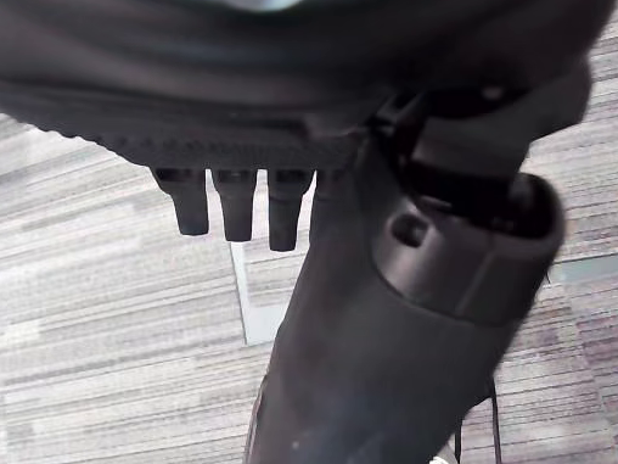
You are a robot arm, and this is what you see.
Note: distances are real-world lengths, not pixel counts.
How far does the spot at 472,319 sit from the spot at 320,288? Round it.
The estimated distance from the spot at 472,319 to the spot at 320,288 is 4 cm.
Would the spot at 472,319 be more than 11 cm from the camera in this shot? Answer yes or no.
no
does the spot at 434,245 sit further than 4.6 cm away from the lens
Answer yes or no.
yes
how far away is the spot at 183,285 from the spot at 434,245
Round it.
The 3D distance between the spot at 434,245 and the spot at 183,285 comes to 59 cm.
